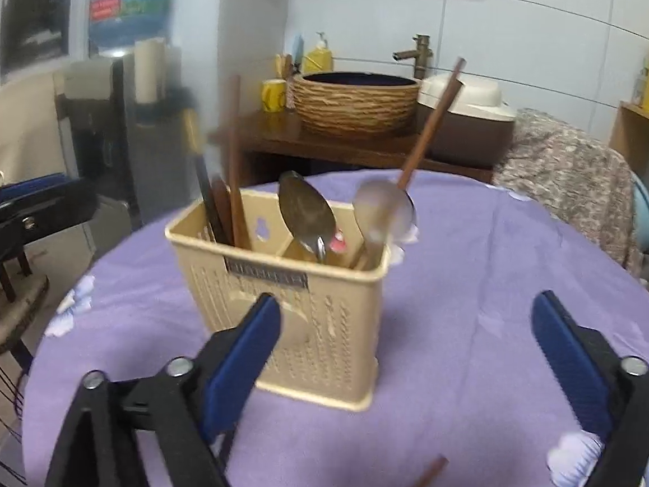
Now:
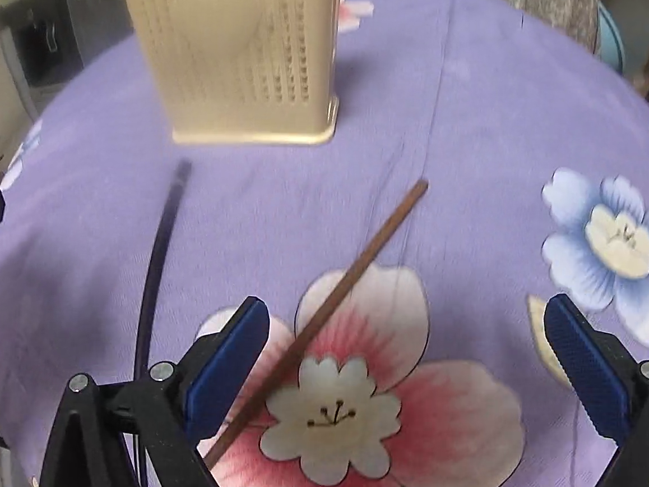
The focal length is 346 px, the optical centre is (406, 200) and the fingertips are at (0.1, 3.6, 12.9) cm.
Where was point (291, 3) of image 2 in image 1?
[336, 328]
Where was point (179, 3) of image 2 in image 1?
[232, 300]
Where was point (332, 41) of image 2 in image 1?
[374, 341]
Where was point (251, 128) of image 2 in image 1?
[298, 389]
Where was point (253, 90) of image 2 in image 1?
[302, 367]
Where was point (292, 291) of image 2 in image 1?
out of view
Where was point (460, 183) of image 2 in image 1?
[476, 455]
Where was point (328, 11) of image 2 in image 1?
[372, 333]
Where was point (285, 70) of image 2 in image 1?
[331, 362]
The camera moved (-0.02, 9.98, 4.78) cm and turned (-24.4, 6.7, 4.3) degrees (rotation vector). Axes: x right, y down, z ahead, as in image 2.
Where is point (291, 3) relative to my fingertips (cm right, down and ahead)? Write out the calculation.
Match in image 1: (336, 328)
Lens distortion: too large to triangulate
Depth ~ 15.3 cm
Right of the camera ~ -6.1 cm
Down from the camera ~ -10.4 cm
From the fingertips = (right, down, depth) - fingertips = (-6.1, -10.4, 15.3) - (0.1, 3.6, 12.9) = (-6.2, -14.0, 2.4) cm
Between the fingers? no
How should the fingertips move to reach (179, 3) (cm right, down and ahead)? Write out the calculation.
Match in image 1: (232, 300)
Lens distortion: too large to triangulate
Depth ~ 13.9 cm
Right of the camera ~ -12.8 cm
Down from the camera ~ -11.1 cm
From the fingertips = (right, down, depth) - fingertips = (-12.8, -11.1, 13.9) - (0.1, 3.6, 12.9) = (-12.9, -14.7, 1.0) cm
Between the fingers? no
